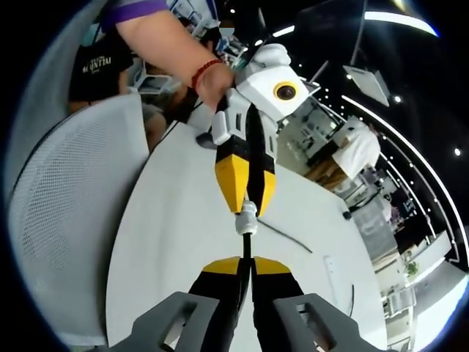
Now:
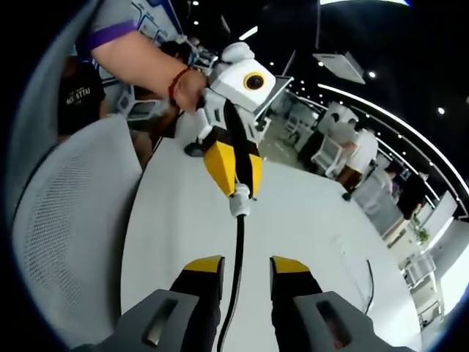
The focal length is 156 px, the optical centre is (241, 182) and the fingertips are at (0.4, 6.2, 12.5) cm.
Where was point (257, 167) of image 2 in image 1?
[270, 186]
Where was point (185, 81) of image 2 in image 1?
[211, 74]
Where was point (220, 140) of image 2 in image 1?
[237, 153]
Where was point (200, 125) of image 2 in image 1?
[218, 130]
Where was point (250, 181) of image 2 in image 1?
[259, 199]
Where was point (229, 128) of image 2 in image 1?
[249, 139]
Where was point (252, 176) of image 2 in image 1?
[262, 195]
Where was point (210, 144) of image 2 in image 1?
[225, 154]
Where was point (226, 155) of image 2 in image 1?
[239, 170]
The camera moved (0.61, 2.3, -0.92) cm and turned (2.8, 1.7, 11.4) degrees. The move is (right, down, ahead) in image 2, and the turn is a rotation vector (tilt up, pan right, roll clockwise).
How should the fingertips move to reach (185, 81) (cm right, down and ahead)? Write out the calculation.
Match in image 1: (211, 74)
Lens distortion: too large to triangulate
Depth by eye ≈ 18.6 cm
Right of the camera ≈ -8.3 cm
Down from the camera ≈ -15.1 cm
Offset = (right, down, depth) − fingertips = (-8.3, -15.1, 18.6) − (0.4, 6.2, 12.5) = (-8.7, -21.3, 6.1) cm
Would the fingertips close on that exact spot? no
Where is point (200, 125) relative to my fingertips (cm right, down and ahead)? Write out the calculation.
Match in image 1: (218, 130)
Lens distortion: too large to triangulate
Depth by eye ≈ 14.3 cm
Right of the camera ≈ -4.1 cm
Down from the camera ≈ -5.6 cm
Offset = (right, down, depth) − fingertips = (-4.1, -5.6, 14.3) − (0.4, 6.2, 12.5) = (-4.5, -11.8, 1.8) cm
Would the fingertips close on that exact spot? no
